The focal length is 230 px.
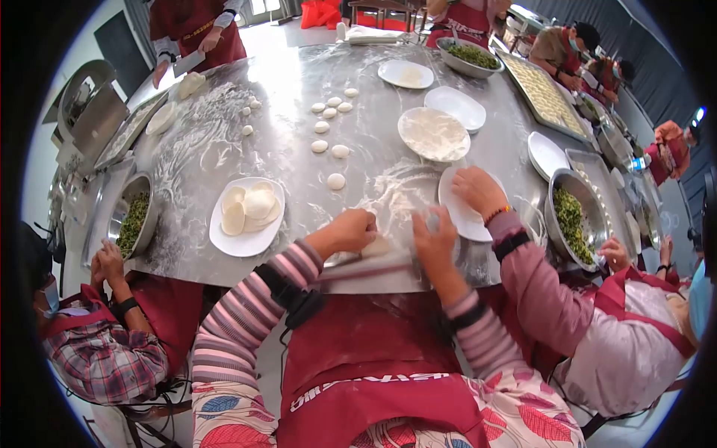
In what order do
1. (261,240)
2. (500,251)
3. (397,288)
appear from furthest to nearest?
1. (397,288)
2. (261,240)
3. (500,251)

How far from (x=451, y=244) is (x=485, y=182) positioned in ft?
0.522

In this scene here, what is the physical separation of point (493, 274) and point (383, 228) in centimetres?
26.1

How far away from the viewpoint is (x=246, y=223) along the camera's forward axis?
0.431 meters

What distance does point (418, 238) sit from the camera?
34.9 cm

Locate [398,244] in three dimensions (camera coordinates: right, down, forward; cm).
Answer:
(5.5, 3.5, 43.7)

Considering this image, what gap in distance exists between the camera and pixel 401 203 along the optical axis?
477 millimetres

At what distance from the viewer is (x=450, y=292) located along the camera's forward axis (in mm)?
343

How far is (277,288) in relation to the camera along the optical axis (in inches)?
10.66

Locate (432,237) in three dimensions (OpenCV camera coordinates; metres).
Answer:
(0.093, 0.017, 0.336)

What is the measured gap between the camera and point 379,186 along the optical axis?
0.488 m

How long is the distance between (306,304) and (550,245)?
1.958ft

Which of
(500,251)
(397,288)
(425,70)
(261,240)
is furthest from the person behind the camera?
(425,70)

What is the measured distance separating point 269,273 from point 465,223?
0.378 m

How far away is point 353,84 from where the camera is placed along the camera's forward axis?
638mm

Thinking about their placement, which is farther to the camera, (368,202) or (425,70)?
(425,70)

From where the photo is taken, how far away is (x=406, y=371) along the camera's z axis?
1.082 feet

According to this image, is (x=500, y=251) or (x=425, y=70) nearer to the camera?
(x=500, y=251)

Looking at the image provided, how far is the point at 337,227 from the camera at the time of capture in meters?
0.331

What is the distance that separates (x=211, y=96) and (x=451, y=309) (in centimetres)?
105.2

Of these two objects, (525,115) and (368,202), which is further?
(525,115)

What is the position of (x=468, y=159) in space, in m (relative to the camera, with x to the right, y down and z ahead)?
(0.257, -0.174, 0.544)

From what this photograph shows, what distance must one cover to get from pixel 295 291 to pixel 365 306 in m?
0.220
